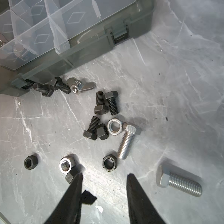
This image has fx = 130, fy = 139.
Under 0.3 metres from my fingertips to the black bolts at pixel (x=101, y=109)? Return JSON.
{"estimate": true}
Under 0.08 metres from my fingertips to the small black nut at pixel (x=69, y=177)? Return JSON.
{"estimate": false}
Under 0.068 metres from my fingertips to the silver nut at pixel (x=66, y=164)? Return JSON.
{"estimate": false}
